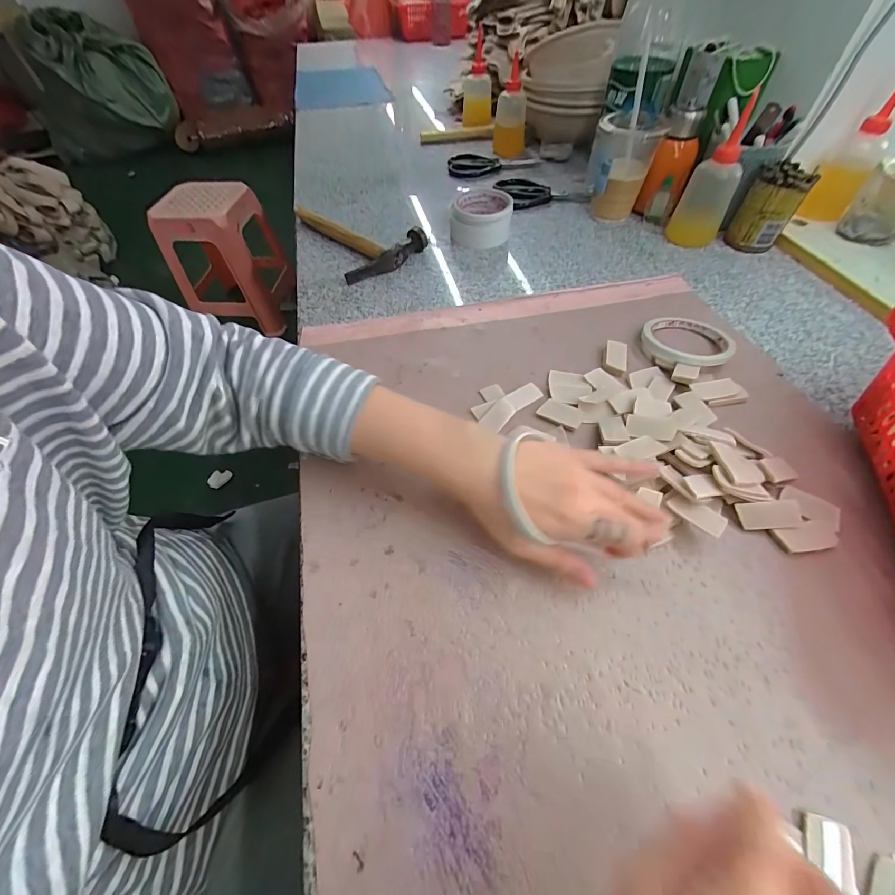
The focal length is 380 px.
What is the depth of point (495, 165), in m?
0.752
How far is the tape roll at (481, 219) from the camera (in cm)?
58.9
